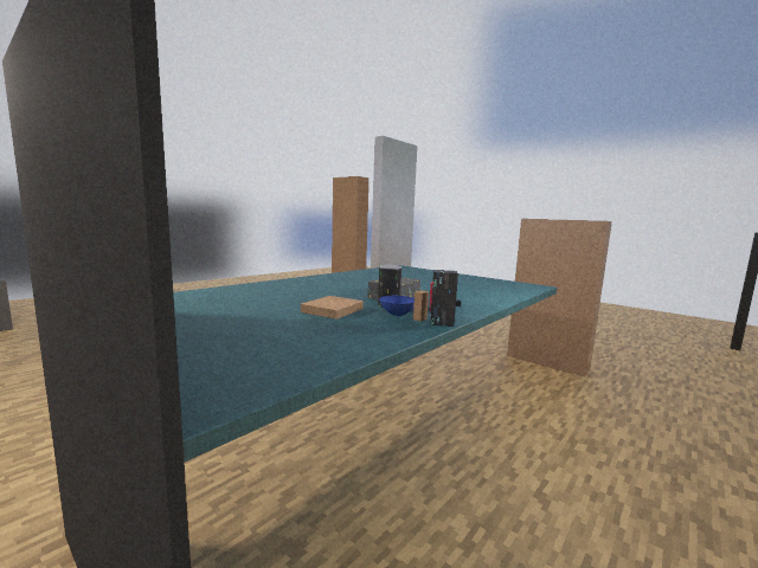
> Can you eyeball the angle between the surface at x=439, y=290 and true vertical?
0°.
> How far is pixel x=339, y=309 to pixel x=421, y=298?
21.2 centimeters.
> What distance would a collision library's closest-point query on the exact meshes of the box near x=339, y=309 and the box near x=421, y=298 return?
16.3 centimeters.
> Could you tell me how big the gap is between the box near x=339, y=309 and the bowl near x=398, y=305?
5.6 centimeters.
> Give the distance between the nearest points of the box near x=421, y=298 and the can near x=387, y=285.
11.0 centimeters.
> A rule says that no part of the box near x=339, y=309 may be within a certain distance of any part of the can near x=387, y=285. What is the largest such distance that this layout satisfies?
5.6 centimeters.
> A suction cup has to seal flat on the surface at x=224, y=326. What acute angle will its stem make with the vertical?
0°.
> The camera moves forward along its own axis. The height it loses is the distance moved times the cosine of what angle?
80°.
